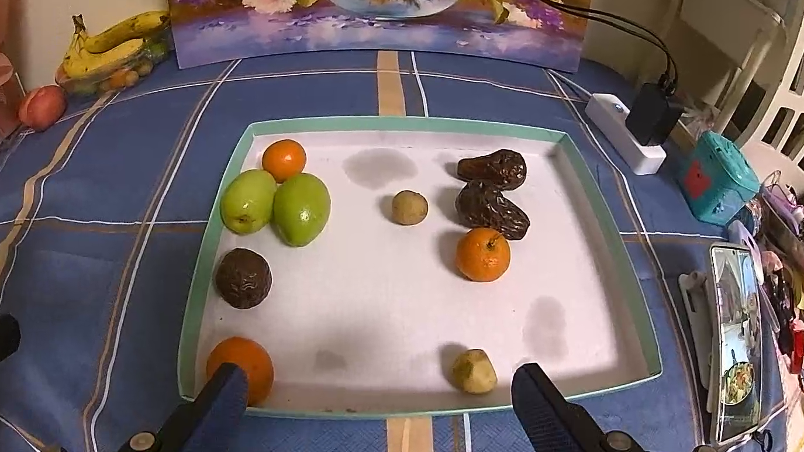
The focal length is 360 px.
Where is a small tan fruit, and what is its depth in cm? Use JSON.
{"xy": [410, 208], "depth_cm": 23.7}
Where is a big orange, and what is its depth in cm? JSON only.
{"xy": [248, 354], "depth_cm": 17.4}
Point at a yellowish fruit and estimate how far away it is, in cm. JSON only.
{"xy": [474, 372], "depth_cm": 17.9}
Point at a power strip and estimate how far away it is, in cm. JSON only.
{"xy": [622, 134], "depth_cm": 31.1}
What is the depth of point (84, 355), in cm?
19.3
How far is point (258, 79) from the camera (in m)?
0.36
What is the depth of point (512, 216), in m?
0.23
